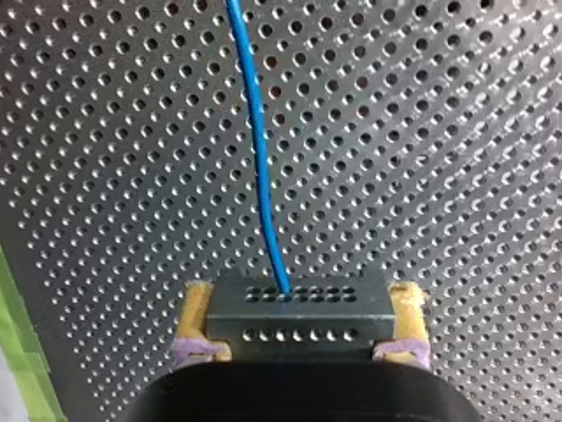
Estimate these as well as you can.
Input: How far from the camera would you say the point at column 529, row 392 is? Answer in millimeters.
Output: I'd estimate 475 mm.
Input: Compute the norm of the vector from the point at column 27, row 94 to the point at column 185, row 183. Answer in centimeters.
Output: Estimated: 12.9 cm.
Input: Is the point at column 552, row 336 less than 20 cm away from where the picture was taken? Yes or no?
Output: no
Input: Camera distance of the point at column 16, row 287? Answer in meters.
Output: The camera is 0.487 m from the point at column 16, row 287.
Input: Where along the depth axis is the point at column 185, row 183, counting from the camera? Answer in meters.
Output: 0.416 m, roughly.
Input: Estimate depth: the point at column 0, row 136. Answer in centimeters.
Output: About 41.5 cm from the camera.
